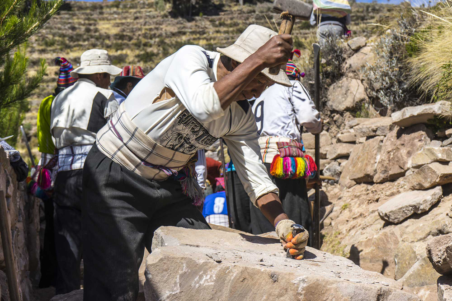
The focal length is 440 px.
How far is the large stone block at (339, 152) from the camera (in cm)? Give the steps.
Edges: (327, 151), (355, 145)
Actual size ≈ 39.8 cm
Size in pixels = √((355 - 327)² + (151 - 145)²) = 29 px
Distance = focal length · actual size / size in pixels = 440 · 39.8 / 29 = 603.9 cm
